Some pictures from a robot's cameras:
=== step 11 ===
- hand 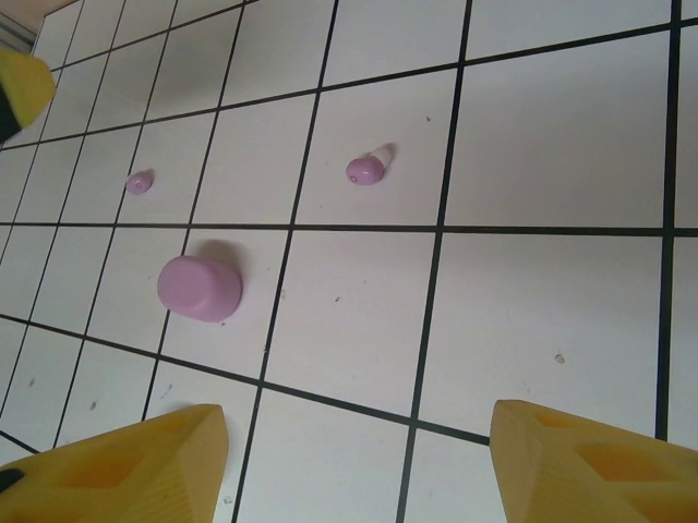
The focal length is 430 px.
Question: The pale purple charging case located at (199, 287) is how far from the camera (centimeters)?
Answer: 27.2

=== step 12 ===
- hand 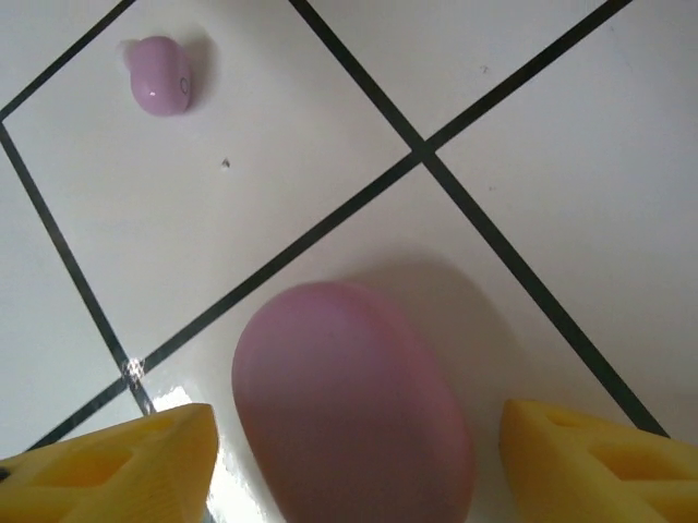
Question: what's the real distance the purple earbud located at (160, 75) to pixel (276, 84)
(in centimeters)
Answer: 3.2

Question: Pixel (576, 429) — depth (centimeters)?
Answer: 7.5

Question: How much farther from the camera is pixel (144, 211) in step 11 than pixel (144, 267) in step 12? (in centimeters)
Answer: 24.3

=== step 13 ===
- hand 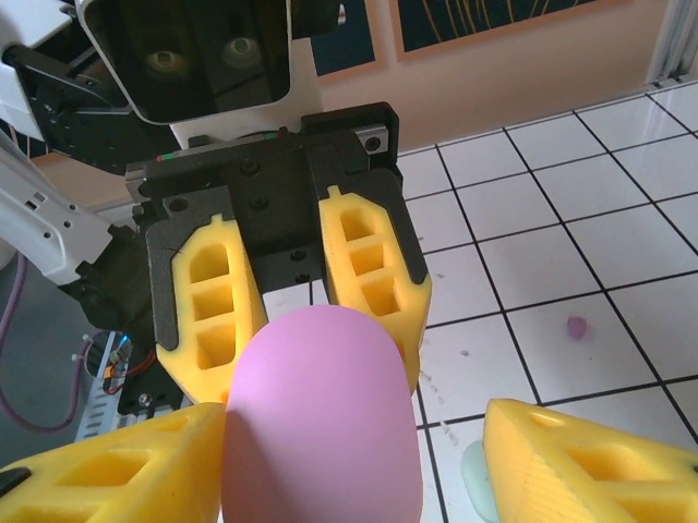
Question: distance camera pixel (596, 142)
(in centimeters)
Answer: 56.4

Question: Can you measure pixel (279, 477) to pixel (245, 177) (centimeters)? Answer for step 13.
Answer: 9.6

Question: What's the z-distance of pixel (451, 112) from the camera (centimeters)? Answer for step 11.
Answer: 24.3

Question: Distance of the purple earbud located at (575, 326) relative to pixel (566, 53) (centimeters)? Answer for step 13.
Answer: 45.4

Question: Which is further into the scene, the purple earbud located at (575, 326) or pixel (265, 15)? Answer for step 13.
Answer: purple earbud located at (575, 326)

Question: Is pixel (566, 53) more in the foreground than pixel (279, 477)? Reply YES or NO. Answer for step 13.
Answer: NO.

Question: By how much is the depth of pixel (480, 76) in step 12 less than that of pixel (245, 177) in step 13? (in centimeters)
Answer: 3.6

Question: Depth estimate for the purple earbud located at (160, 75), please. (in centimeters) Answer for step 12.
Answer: 11.9

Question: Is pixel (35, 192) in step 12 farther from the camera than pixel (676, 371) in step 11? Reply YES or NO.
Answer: NO.

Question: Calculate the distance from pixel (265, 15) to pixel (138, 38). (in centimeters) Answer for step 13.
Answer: 2.8

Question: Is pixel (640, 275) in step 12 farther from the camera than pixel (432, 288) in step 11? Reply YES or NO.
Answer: NO.

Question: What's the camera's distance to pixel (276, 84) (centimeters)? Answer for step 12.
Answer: 12.0

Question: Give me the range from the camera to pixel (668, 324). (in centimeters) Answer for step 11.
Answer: 17.2

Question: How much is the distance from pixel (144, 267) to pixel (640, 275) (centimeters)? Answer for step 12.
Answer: 12.6

